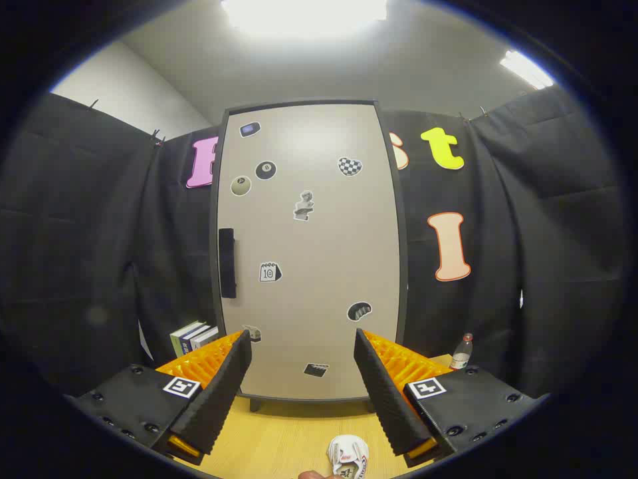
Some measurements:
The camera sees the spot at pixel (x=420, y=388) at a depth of 6 cm.
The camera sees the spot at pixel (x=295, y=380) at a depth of 38 cm.
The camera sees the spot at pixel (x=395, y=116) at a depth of 79 cm.
